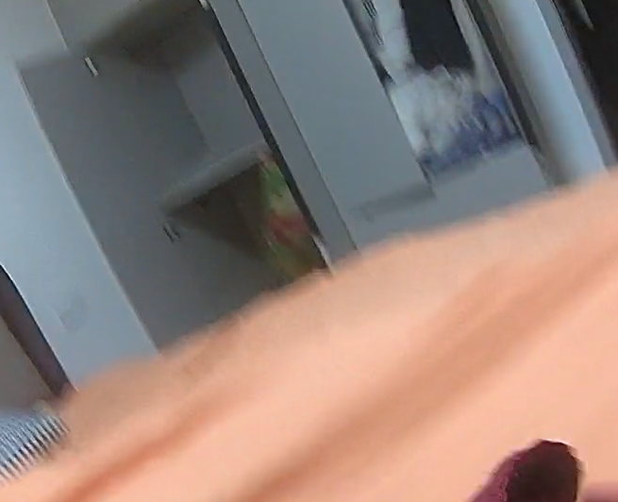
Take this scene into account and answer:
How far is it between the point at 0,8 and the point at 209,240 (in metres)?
1.629

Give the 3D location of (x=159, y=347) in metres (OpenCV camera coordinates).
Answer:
(-0.674, 0.405, 3.081)

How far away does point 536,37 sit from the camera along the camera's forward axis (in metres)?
2.499

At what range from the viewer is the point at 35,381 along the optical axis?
2.183m

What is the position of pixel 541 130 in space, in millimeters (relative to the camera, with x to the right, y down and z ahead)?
(867, -487, 2586)

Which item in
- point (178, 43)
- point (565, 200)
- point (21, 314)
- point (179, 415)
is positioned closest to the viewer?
point (179, 415)

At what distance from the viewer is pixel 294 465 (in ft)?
1.421

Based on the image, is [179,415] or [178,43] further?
[178,43]

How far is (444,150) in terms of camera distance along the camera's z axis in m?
2.760

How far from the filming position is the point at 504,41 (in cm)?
255.0

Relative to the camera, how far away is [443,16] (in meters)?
2.717

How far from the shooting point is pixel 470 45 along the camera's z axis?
2683mm

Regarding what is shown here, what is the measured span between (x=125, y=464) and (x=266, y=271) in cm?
321.3

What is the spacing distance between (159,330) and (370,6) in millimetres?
1661

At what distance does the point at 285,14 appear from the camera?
2.843 meters

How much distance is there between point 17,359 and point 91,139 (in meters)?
1.341

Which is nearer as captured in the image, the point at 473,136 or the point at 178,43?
the point at 473,136

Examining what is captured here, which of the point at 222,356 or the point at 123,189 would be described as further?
the point at 123,189

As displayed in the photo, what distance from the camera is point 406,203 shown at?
2870mm

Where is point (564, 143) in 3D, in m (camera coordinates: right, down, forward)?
(0.957, -0.439, 2.566)

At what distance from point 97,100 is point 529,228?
2.627 meters

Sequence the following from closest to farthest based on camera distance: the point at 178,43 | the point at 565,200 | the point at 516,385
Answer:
the point at 516,385, the point at 565,200, the point at 178,43

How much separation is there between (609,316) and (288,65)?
2.621 m
